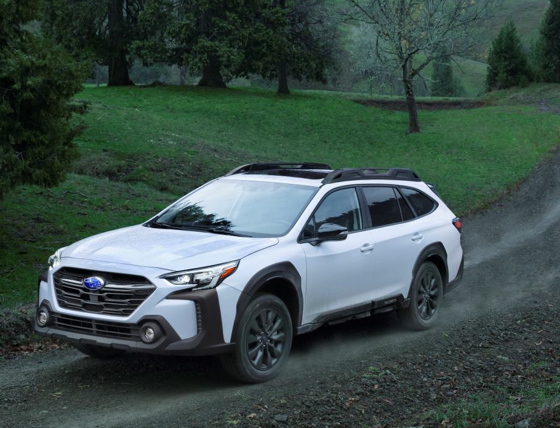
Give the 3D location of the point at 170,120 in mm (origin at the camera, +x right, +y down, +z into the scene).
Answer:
(-4932, -4233, 33966)

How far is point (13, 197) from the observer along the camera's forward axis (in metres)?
17.2

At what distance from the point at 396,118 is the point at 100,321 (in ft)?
124

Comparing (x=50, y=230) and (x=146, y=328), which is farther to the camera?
(x=50, y=230)

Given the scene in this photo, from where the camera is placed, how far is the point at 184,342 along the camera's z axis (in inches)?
246

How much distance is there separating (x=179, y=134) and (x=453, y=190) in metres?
11.3

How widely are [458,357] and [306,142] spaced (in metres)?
26.8

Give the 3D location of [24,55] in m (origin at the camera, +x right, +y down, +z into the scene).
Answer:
(-3.90, -2.42, 11.47)

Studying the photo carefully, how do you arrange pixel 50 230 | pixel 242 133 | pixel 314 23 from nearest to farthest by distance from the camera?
pixel 50 230 → pixel 242 133 → pixel 314 23

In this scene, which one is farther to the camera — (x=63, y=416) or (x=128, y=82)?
(x=128, y=82)

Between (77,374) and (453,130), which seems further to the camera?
(453,130)

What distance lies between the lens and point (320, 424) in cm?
599

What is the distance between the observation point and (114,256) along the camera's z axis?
6604 millimetres

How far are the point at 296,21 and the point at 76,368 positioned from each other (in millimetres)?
41661

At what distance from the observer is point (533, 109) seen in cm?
4613

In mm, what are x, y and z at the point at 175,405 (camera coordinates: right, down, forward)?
(-887, 1620, 6304)

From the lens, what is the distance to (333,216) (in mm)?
7976

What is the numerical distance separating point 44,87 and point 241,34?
3098 cm

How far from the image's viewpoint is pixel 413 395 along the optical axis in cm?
682

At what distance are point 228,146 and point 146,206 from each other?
11816mm

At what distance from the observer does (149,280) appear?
20.6ft

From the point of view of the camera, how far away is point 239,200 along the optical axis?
7.98 meters

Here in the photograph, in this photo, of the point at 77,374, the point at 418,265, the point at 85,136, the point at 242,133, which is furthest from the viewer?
the point at 242,133
